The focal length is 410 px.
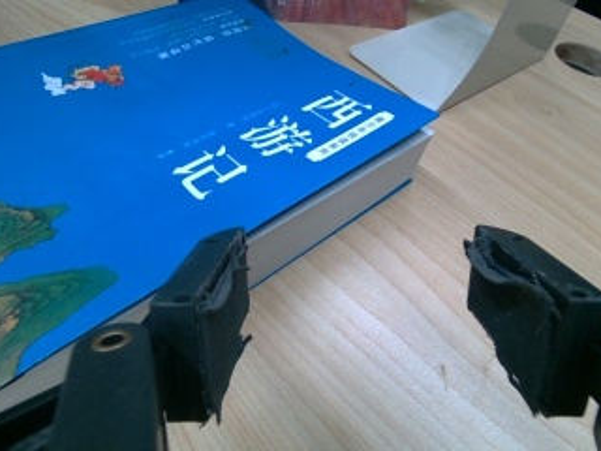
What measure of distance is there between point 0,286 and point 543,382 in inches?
5.71

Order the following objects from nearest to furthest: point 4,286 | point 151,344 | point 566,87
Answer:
point 151,344 → point 4,286 → point 566,87

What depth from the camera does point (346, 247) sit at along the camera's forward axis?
18.6cm

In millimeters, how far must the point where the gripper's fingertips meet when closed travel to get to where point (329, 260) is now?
70

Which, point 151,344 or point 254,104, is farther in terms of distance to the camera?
point 254,104

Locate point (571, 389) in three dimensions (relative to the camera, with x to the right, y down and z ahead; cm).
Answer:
(4.8, 2.9, 6.9)

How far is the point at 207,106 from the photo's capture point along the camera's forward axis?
186mm

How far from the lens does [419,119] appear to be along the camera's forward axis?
180mm

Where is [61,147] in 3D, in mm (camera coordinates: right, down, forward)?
(-94, -31, 166)

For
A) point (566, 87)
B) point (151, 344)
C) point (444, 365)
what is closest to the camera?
point (151, 344)

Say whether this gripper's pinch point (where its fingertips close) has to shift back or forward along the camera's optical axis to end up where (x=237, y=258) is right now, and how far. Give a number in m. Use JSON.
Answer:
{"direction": "back", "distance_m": 0.018}

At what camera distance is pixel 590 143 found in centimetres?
24.6

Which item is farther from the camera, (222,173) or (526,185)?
(526,185)

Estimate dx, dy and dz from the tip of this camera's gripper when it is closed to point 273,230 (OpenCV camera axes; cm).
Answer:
(-2.6, -0.5, 3.8)

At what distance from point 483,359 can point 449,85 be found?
18.6 cm

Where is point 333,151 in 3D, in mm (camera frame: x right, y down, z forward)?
(14, -30, 166)

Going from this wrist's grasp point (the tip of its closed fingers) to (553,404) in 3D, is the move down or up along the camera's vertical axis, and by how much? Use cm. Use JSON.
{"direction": "down", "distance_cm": 2.6}

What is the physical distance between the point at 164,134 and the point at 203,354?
126 mm

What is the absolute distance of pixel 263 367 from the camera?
0.151 meters

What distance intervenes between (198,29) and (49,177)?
12.1cm

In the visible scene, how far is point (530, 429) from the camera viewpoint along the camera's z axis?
0.143m

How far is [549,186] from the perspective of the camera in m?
0.220

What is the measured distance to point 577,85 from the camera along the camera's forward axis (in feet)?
0.938

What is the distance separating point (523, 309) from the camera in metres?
0.076

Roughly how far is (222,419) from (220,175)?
87mm

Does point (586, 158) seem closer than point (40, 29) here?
Yes

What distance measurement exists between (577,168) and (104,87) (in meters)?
0.258
